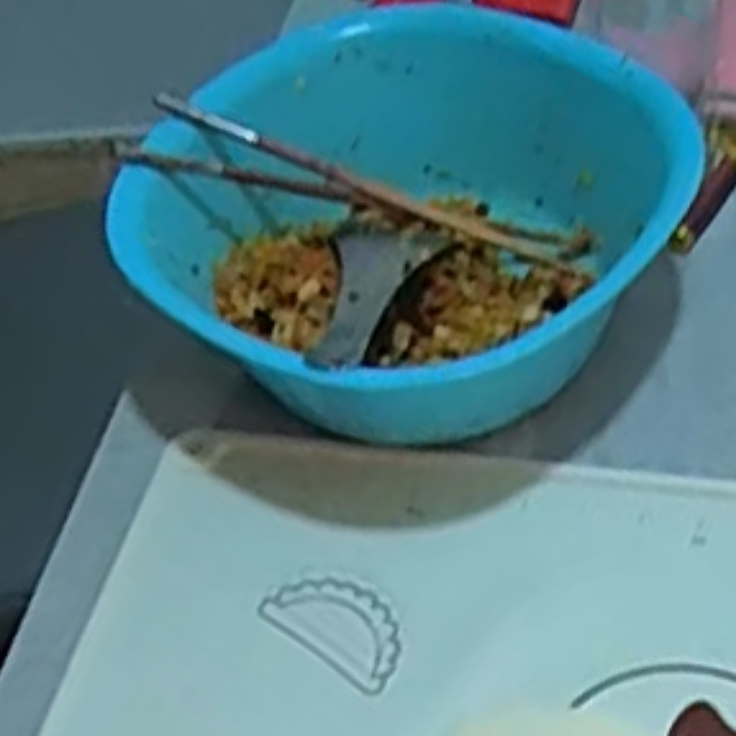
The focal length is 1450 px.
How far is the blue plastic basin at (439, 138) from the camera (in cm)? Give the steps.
Edge pixels: (196, 89), (578, 374)
True span ≈ 22.4 cm
Apparent span = √((578 - 196)² + (374 - 89)²) = 477 px
Depth = focal length · true span / apparent span = 1450 · 22.4 / 477 = 68.1 cm
